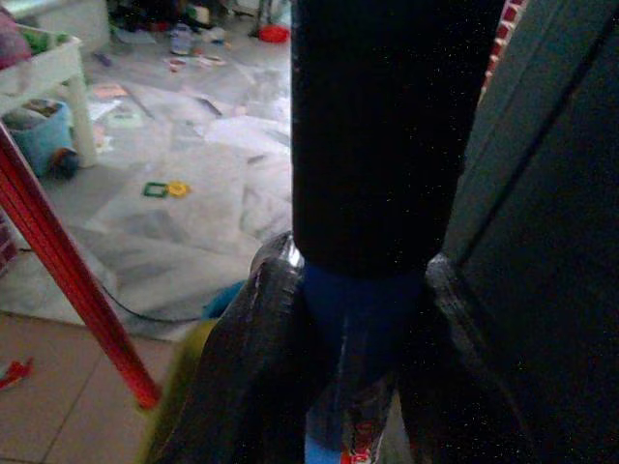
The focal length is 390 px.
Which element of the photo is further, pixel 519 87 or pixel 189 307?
pixel 189 307

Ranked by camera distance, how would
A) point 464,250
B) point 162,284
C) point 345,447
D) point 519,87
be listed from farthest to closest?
point 162,284 → point 464,250 → point 519,87 → point 345,447

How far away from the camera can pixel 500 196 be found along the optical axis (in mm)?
610

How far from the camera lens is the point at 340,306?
0.064 m

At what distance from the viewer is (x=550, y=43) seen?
0.474 m

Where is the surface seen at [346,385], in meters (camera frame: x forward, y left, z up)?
(0.075, -0.007, -0.030)

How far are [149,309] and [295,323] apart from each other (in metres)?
1.010

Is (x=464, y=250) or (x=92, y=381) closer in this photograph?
(x=464, y=250)

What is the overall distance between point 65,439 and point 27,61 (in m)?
0.862

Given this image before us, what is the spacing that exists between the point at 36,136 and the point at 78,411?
837 millimetres

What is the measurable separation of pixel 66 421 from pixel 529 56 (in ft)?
3.278

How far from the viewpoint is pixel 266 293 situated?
64 millimetres

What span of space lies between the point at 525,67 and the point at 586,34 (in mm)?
68

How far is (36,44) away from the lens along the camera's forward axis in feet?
3.478

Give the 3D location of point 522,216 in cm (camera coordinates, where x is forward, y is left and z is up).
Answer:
(60.7, -33.1, 2.0)

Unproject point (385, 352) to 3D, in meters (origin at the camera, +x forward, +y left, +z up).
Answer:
(0.071, -0.014, -0.022)

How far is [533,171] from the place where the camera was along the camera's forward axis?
57.0 cm

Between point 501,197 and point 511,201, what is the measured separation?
1.5 centimetres

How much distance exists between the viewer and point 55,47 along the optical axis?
1.058m

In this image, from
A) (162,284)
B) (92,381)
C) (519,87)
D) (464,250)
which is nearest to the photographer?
(519,87)

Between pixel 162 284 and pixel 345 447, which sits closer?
pixel 345 447

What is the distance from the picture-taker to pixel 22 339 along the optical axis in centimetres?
87.4

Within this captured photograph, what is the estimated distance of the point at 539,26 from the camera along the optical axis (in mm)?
464
